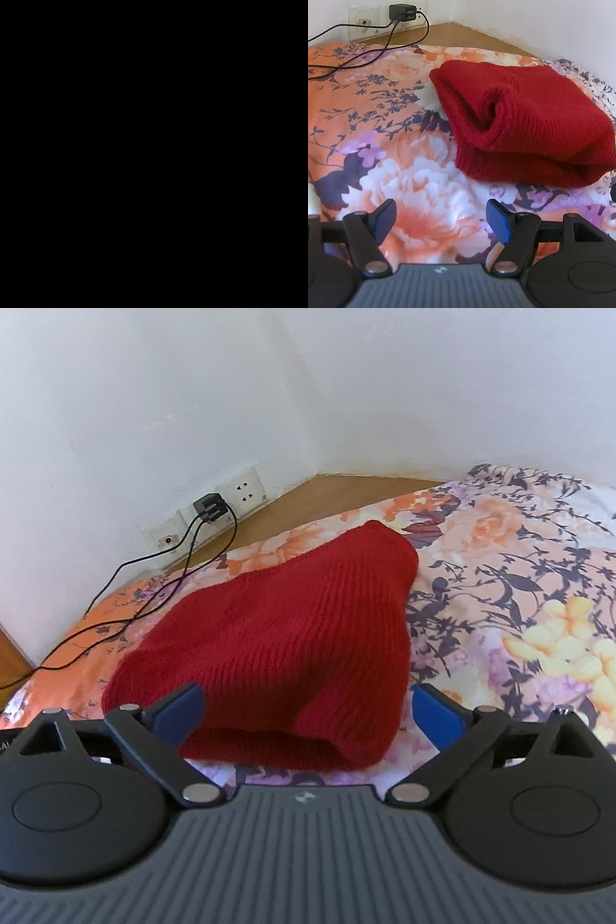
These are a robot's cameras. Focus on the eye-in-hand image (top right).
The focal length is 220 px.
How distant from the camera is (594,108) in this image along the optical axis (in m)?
0.234

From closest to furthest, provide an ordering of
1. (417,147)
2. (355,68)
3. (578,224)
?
(578,224), (417,147), (355,68)

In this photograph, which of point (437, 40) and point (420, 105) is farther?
point (437, 40)

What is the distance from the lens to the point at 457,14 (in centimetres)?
69.9

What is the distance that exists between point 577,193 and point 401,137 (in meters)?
0.244

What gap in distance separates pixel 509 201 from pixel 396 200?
0.404 ft

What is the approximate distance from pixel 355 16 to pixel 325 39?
0.309ft

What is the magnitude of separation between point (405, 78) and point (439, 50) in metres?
0.146

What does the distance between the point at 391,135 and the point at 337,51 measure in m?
0.285

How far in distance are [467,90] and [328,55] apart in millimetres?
349

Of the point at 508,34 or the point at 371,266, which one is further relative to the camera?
the point at 508,34

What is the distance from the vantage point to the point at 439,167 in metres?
0.248

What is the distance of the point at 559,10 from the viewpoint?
0.503m

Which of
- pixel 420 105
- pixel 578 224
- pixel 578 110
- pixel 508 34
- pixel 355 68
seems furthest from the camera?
pixel 508 34

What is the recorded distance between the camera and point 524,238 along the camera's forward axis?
0.079 m

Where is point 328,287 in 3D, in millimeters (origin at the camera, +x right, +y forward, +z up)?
(-36, 45, -37)

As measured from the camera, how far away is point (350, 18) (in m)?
0.407

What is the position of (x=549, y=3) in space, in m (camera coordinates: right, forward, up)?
(0.273, 0.506, 0.442)

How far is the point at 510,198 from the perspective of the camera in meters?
0.244

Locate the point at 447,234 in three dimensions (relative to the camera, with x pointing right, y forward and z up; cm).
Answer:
(-1.3, 19.8, -7.6)

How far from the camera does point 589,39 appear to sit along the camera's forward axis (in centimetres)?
50.1

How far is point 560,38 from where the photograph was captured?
556 millimetres
